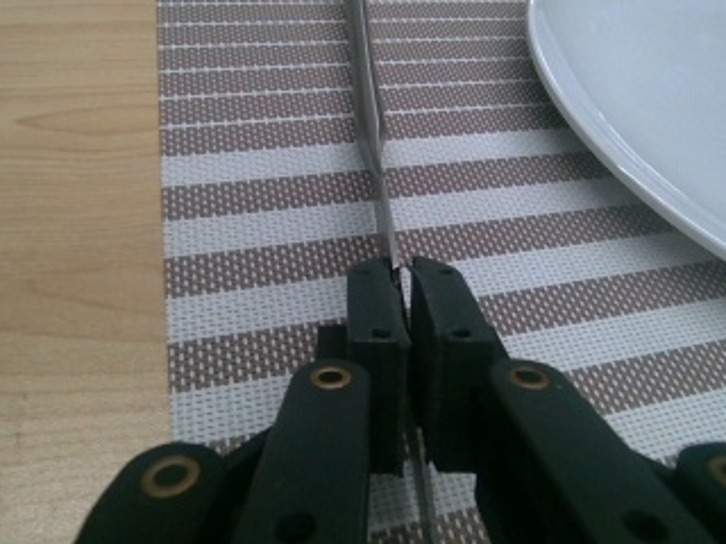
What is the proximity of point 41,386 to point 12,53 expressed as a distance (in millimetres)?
113

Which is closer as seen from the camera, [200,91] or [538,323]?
[538,323]

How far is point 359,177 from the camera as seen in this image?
140 millimetres

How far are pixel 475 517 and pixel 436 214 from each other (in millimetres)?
76

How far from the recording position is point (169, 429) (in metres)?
0.097

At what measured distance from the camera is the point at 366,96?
0.506 feet

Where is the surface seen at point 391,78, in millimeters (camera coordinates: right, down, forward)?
(9, -66, 166)

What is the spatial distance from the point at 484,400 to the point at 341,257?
0.062 metres

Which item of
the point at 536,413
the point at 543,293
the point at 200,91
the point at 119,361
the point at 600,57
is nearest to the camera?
the point at 536,413

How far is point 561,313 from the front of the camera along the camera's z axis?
125 millimetres

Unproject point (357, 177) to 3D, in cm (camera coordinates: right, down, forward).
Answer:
(-0.2, -2.7, 14.0)

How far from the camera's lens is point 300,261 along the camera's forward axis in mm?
122

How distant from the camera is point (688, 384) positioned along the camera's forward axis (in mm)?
119

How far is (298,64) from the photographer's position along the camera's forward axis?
0.538 ft

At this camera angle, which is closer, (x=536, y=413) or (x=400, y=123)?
(x=536, y=413)

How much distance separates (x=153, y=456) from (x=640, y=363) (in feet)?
0.367

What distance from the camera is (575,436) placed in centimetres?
5.8
